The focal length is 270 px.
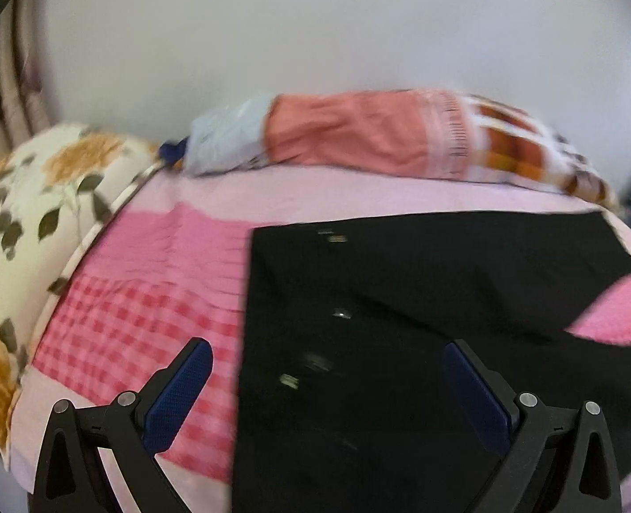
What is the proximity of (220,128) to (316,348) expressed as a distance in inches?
15.19

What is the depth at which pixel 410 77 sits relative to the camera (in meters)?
0.429

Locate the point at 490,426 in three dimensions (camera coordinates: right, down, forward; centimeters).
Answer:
(5.3, 5.2, 5.8)

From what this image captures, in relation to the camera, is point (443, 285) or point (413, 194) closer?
point (443, 285)

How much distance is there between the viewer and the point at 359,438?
0.506ft

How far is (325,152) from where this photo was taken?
42.3 centimetres

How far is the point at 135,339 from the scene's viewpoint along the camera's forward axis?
0.224 meters

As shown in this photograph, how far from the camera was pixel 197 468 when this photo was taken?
143 millimetres

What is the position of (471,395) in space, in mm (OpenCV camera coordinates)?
(53, 48, 74)

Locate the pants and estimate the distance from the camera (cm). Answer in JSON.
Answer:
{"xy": [392, 315], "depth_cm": 22.6}

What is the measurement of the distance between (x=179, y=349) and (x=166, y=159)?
36.5 centimetres

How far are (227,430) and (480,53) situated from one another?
699 mm

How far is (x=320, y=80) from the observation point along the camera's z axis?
0.455m

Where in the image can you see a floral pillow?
(23,209)

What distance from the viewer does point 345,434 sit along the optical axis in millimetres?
157

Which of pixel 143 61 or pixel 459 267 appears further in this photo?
pixel 143 61

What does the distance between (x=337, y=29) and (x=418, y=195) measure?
352 millimetres

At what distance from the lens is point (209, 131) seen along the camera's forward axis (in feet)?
1.339

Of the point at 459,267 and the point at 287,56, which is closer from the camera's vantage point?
the point at 459,267
